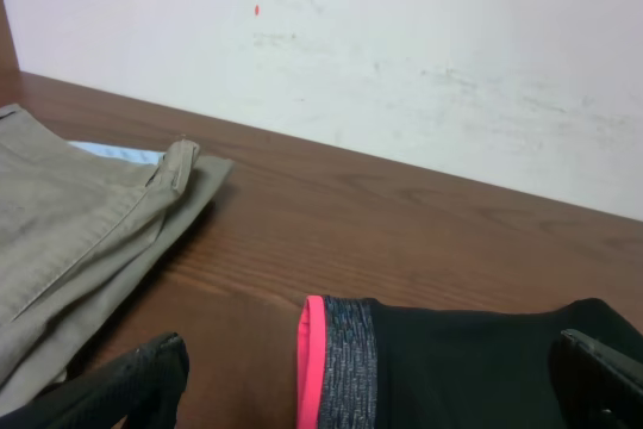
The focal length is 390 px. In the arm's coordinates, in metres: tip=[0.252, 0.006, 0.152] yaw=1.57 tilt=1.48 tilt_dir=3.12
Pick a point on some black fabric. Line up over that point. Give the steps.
Black fabric: at (464, 379)
Going straight down, the gripper lands: below the picture
Gap right in the picture ≈ 0.114 m
Gap up in the picture ≈ 0.120 m
Picture right, in the arm's axes = (cos(yaw), sin(yaw)) = (cos(1.57), sin(1.57)) = (0.001, 1.000)
Picture up, in the arm's axes = (-sin(yaw), cos(yaw)) = (-1.000, 0.001)
Move = gap right × picture right + gap up × picture up = 0.114 × (0.001, 1.000) + 0.120 × (-1.000, 0.001) = (-0.120, 0.114) m
New position = tip + move = (0.252, 0.006) + (-0.120, 0.114) = (0.132, 0.120) m
Distance to move = √((-0.120)² + 0.114²) = 0.166 m
Lined up already (within 0.02 m)? 0.166 ≥ 0.02, so no
